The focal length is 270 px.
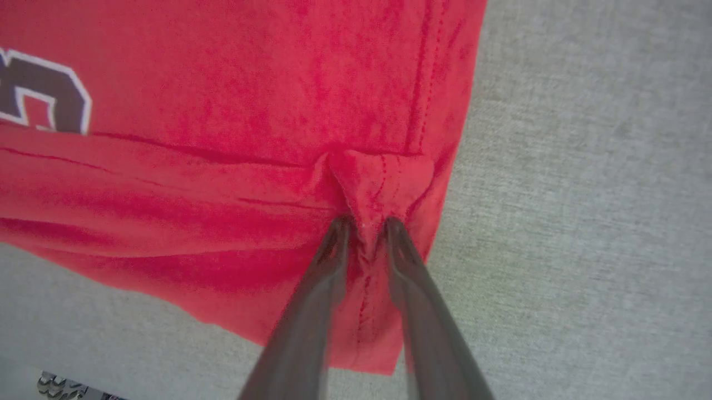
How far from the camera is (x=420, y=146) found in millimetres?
92

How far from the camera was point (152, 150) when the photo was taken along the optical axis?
0.329ft

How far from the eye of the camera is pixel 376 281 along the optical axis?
10.2cm

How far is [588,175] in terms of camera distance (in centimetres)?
9.3

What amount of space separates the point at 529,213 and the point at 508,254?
0.055 feet

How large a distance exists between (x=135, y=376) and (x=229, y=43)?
19.4cm

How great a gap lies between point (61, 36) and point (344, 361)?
169 mm

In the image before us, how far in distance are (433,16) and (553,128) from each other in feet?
0.18

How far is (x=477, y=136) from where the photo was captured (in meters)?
0.09

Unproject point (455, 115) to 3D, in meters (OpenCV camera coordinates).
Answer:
(0.032, -0.027, 0.090)

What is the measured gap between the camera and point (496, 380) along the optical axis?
0.12 metres

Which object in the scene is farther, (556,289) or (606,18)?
(556,289)

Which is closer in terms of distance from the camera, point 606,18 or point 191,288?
point 606,18

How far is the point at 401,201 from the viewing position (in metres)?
0.09

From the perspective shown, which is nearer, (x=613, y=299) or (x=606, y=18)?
(x=606, y=18)

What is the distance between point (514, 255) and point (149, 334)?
0.583 ft

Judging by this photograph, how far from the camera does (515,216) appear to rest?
0.10 metres

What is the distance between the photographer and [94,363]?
15.9cm

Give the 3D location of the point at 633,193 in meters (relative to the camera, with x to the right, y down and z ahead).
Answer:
(0.096, -0.002, 0.093)

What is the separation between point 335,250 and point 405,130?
0.05 meters

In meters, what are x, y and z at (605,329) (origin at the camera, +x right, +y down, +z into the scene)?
(0.100, 0.052, 0.108)
